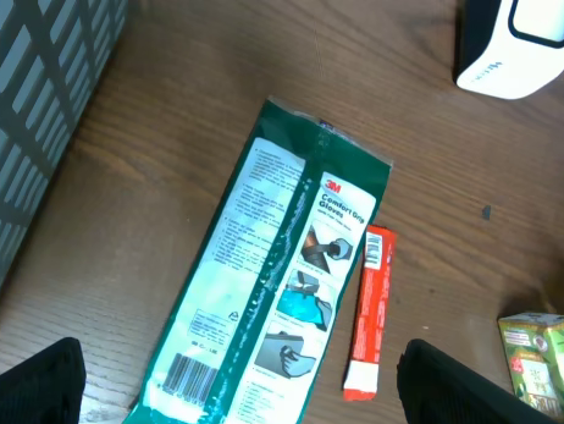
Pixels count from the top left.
Answer right or left: which side of the orange packet is the gripper on in the image? -> left
With the orange packet as the reference, is the small carton at (543, 337) to its left or right in the image? -> right
If the robot picked up the small carton at (543, 337) and carried it over to the orange packet, would it move up or down in the image? -> up
